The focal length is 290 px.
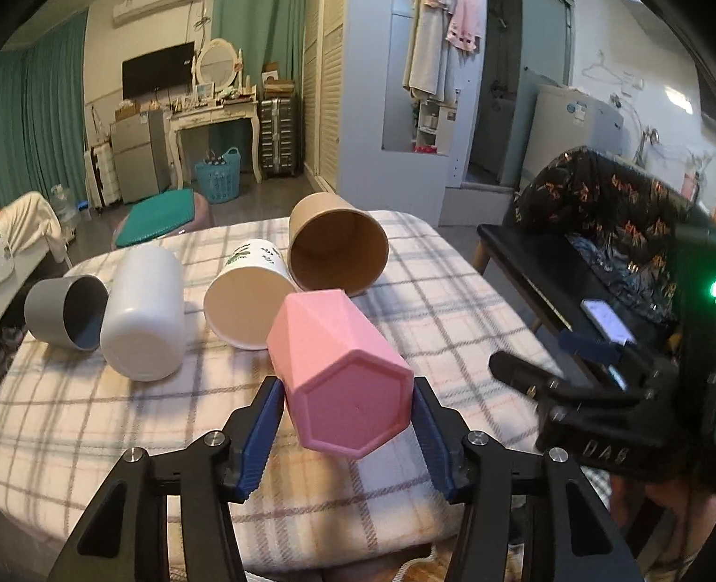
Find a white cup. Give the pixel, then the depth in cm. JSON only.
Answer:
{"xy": [142, 313], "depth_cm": 14.7}

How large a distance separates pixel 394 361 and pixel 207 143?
8.996ft

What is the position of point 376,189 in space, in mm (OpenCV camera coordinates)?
(95, -512, 1396)

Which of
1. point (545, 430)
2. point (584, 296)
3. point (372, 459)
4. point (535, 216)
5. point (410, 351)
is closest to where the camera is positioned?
point (545, 430)

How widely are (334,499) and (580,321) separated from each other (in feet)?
1.48

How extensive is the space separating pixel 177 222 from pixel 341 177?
37.15 inches

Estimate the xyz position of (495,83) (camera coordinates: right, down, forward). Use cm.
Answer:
(124.8, -187.1, 186.6)

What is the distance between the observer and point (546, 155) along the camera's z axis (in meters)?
1.31

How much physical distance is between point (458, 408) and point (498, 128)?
8.647 feet

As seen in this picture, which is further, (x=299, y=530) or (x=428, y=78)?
(x=428, y=78)

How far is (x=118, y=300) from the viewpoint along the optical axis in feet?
0.49

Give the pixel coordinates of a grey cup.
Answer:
(64, 313)

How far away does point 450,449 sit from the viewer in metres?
0.07

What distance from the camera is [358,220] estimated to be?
28.0 centimetres

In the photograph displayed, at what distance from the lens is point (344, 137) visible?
1.18 m

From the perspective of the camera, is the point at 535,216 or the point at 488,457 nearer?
the point at 488,457

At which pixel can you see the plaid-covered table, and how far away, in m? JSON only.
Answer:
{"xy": [449, 327], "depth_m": 0.246}

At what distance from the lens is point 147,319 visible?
148 millimetres

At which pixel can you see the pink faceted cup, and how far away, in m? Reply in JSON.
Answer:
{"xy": [342, 364], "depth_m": 0.101}

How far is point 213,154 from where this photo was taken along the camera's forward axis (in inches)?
84.92

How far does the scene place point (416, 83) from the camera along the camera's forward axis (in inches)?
41.10

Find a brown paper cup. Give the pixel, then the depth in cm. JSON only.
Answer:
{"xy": [337, 245], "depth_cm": 31.7}

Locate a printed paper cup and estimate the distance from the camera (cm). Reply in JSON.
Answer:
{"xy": [250, 303], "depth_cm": 19.0}
